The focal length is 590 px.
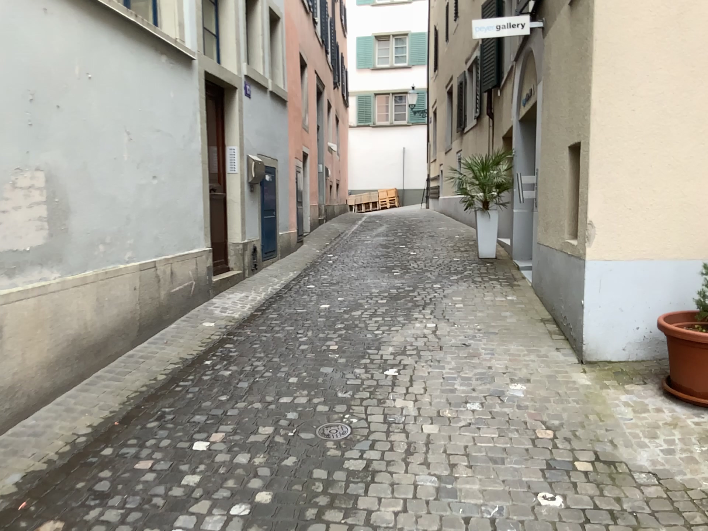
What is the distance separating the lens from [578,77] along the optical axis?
4.07 metres

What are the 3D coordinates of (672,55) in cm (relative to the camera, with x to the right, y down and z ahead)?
(210, -137, 381)

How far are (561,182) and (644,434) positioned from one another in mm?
2245

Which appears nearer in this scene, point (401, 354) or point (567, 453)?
point (567, 453)

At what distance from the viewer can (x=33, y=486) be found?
260 cm

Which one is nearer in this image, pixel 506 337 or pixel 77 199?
pixel 77 199

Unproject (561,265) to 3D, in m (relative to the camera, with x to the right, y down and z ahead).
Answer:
(1.65, 0.00, 4.53)

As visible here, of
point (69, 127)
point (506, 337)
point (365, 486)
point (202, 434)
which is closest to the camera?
point (365, 486)

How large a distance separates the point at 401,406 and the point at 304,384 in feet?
2.31

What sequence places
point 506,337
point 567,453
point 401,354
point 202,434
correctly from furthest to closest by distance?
point 506,337 > point 401,354 > point 202,434 > point 567,453

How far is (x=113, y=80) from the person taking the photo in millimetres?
4074

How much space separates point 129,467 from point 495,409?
196 centimetres

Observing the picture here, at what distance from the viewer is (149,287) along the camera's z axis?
183 inches

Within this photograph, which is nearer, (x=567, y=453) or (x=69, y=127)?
(x=567, y=453)

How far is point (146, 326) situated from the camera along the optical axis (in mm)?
4637

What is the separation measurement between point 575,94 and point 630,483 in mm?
2714

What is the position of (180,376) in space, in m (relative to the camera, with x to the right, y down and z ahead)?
(-1.14, 0.75, 3.96)

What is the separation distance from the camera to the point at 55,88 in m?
3.46

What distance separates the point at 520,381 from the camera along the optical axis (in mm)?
3725

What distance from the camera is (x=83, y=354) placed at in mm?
3770

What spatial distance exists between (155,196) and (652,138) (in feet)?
12.0

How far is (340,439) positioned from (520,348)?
1.88 metres

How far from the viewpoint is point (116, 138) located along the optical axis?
4.11 meters
